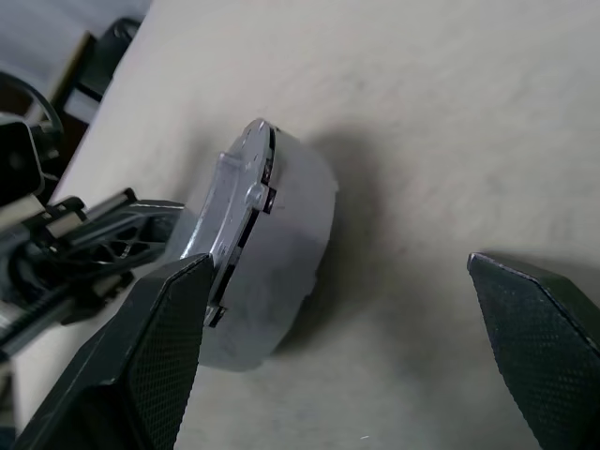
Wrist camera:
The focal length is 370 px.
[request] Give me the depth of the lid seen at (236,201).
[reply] about 108 millimetres
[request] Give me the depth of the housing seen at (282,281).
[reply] about 110 millimetres
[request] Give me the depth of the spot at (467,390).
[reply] about 88 millimetres
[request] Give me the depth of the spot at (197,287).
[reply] about 86 millimetres
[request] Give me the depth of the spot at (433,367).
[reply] about 94 millimetres
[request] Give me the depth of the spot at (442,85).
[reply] about 125 millimetres
